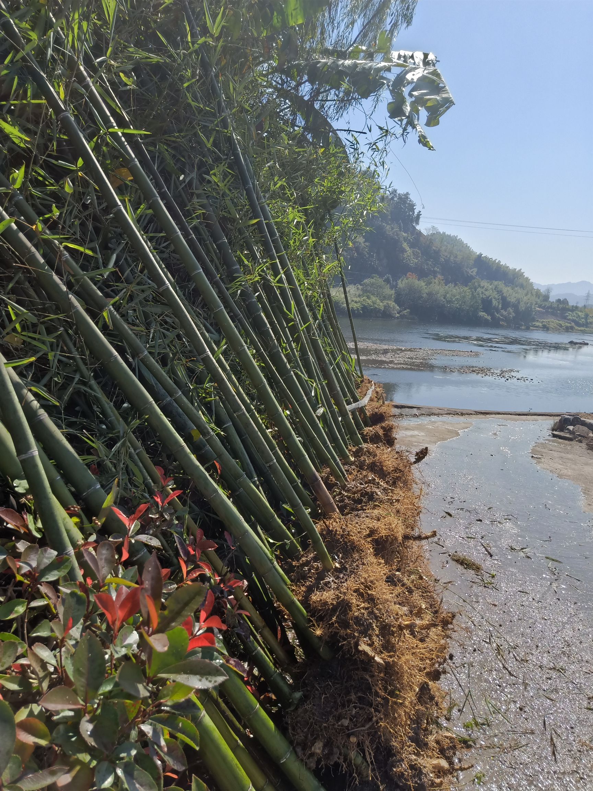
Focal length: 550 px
- the leaning bamboo stalk near (x=186, y=261) z distance from camera: 3.27 m.
- nearer item, the surface at (x=174, y=522) vs the surface at (x=94, y=678): The surface at (x=94, y=678).
- the surface at (x=0, y=283) depth value: 2.69 m.
- the surface at (x=107, y=321) depth: 2.87 m.
